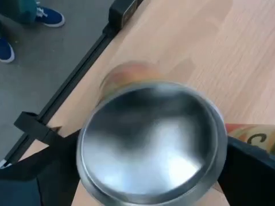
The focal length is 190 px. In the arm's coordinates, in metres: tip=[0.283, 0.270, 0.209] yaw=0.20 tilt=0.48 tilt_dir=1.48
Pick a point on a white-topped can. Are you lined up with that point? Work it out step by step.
White-topped can: pixel (270, 137)
Where the gripper would land: (148, 135)
Gap right in the picture ≈ 0.081 m
Gap up in the picture ≈ -0.001 m
Picture right, in the arm's axes = (cos(yaw), sin(yaw)) = (cos(0.20), sin(0.20)) = (0.980, 0.199)
Picture up, in the arm's axes = (-sin(yaw), cos(yaw)) = (-0.199, 0.980)
Move = gap right · picture right + gap up · picture up = 0.081 · (0.980, 0.199) + (-0.001) · (-0.199, 0.980) = (0.080, 0.015) m
Goal = tip + move = (0.283, 0.270) + (0.080, 0.015) = (0.363, 0.285) m
Length of the move = √(0.080² + 0.015²) = 0.081 m
Lined up (within 0.02 m)? 0.081 ≥ 0.02, so no
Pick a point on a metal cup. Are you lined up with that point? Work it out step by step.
Metal cup: pixel (83, 151)
Where the gripper would land: (148, 135)
Gap right in the picture ≈ -0.034 m
Gap up in the picture ≈ -0.004 m
Picture right, in the arm's axes = (cos(yaw), sin(yaw)) = (cos(0.20), sin(0.20)) = (0.980, 0.199)
Picture up, in the arm's axes = (-sin(yaw), cos(yaw)) = (-0.199, 0.980)
Move = gap right · picture right + gap up · picture up = -0.034 · (0.980, 0.199) + (-0.004) · (-0.199, 0.980) = (-0.033, -0.011) m
Goal = tip + move = (0.283, 0.270) + (-0.033, -0.011) = (0.250, 0.259) m
Length of the move = √((-0.033)² + (-0.011)²) = 0.035 m
Lined up (within 0.02 m)? 0.035 ≥ 0.02, so no
